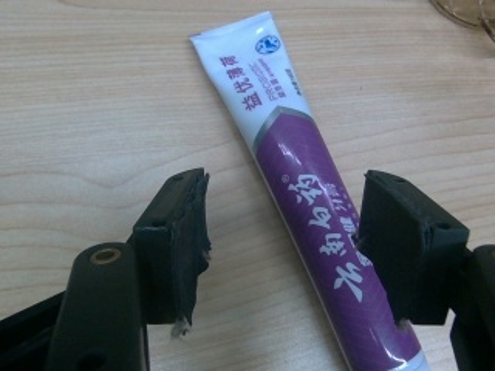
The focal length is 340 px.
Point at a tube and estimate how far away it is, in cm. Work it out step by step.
Pixel: (305, 192)
Edges: (281, 216), (343, 188)
Apparent span = sqrt((343 - 281)^2 + (216 - 188)^2) = 68 px
Actual span: about 2.9 cm
Distance = focal length * actual span / apparent span = 340 * 2.9 / 68 = 14.5 cm
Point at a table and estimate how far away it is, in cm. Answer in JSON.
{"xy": [40, 99], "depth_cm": 16.5}
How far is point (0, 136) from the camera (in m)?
0.158
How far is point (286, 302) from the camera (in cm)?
15.1
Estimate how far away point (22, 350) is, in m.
0.062
